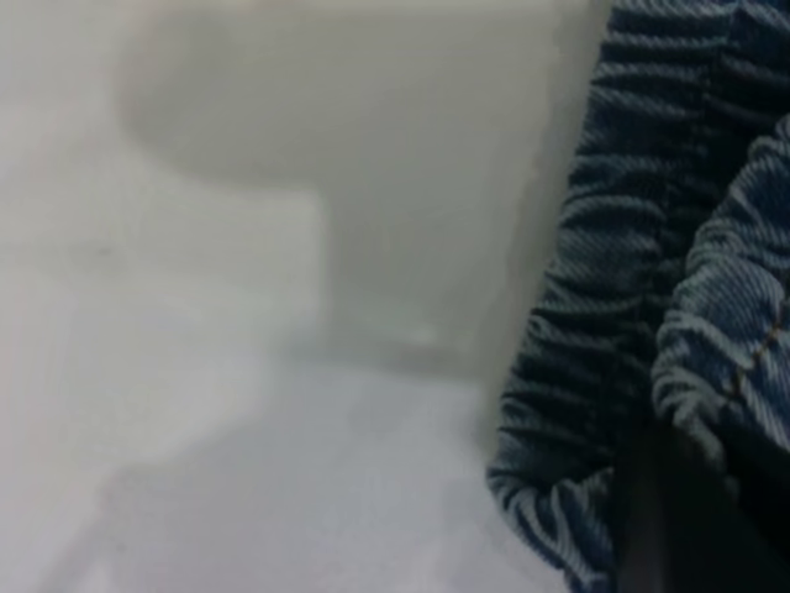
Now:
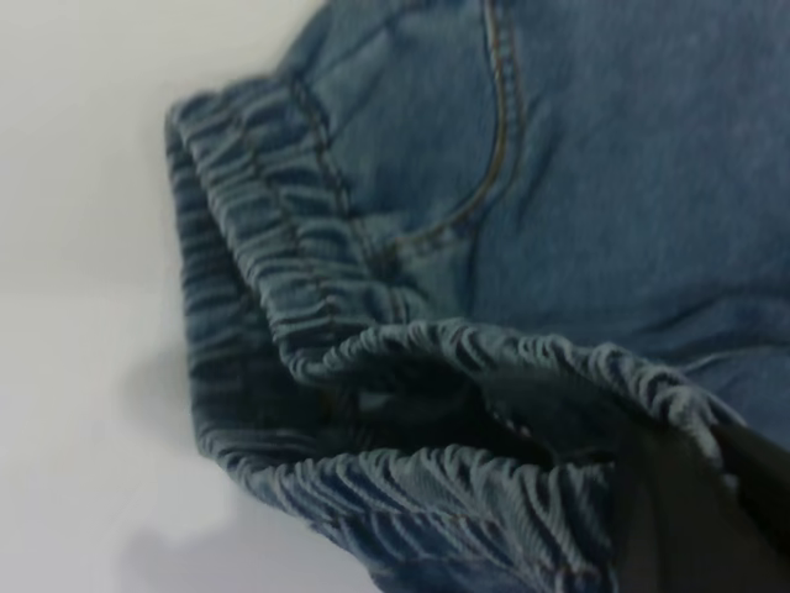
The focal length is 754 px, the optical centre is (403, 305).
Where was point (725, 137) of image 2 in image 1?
out of view
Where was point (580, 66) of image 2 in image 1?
out of view
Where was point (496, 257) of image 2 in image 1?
out of view
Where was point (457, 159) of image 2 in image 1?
out of view
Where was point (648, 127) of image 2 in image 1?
out of view
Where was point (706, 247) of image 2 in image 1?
out of view
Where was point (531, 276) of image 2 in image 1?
out of view
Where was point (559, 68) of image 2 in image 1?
out of view
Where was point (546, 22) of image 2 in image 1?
out of view
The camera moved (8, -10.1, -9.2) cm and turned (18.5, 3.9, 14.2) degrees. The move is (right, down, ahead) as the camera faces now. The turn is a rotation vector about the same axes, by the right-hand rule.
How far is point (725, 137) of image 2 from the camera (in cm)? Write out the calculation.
In image 1: out of view, so can't triangulate
Depth ≈ 29.6 cm
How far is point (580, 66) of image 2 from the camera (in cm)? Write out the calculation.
In image 1: out of view, so can't triangulate
Depth ≈ 29.5 cm
